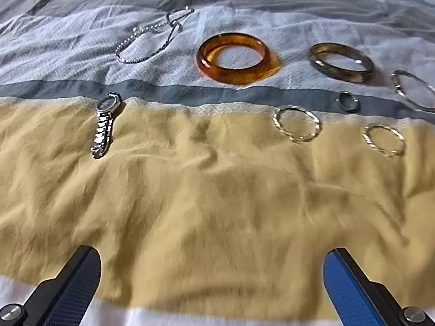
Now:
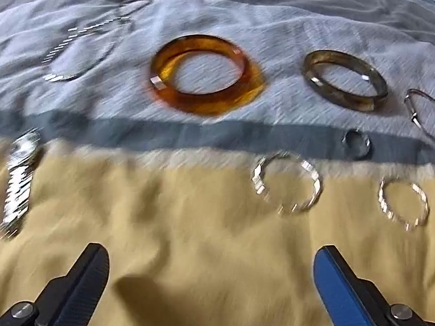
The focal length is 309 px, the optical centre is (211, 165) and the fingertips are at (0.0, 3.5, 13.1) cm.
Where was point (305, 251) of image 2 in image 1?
[308, 162]
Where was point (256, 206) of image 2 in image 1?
[274, 135]
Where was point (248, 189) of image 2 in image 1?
[269, 125]
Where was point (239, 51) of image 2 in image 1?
[262, 44]
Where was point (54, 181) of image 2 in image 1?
[133, 122]
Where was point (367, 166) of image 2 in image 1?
[356, 117]
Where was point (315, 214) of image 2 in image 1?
[315, 142]
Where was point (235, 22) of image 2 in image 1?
[259, 25]
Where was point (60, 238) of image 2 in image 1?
[139, 152]
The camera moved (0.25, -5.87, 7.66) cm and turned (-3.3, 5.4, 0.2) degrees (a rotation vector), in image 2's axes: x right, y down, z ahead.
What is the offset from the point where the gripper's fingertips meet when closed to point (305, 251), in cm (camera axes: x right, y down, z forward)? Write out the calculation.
Match in image 1: (308, 162)
Lens distortion: small
Without the rotation = (308, 162) rotated by (3.3, -5.4, -0.2) degrees = (277, 144)
Shift in y = 144 - 251 = -107 px
Pixels from centre = 144 - 165 = -21 px
Depth = (focal length × move down - pixels from centre × move ahead) / shift = (309 × (-5.87) - (-21) × 7.66) / (-107) = (-1813.83 - (-160.86)) / (-107) = -1652.97 / (-107) = 15.4 cm
Right of the camera ≈ 5.0 cm
Down from the camera ≈ 4.5 cm
From the fingertips = (right, down, depth) - fingertips = (5.0, 4.5, 15.4) - (0.0, 3.5, 13.1) = (5.0, 1.0, 2.3) cm
Between the fingers? no
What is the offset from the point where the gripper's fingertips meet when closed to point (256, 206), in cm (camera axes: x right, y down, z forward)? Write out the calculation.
Match in image 1: (274, 135)
Lens distortion: small
Without the rotation = (274, 135) rotated by (3.3, -5.4, -0.2) degrees = (244, 117)
Shift in y = 117 - 206 = -89 px
Pixels from centre = 117 - 165 = -48 px
Depth = (focal length × move down - pixels from centre × move ahead) / shift = (309 × (-5.87) - (-48) × 7.66) / (-89) = (-1813.83 - (-367.68)) / (-89) = -1446.15 / (-89) = 16.2 cm
Right of the camera = (x - centre x) × depth / focal length = (256 - 211) × 16.2 / 309 = 2.4 cm
Down from the camera = (y - centre y) × depth / focal length = (206 - 165) × 16.2 / 309 = 2.1 cm
From the fingertips = (right, down, depth) - fingertips = (2.4, 2.1, 16.2) - (0.0, 3.5, 13.1) = (2.4, -1.4, 3.1) cm
Between the fingers? no
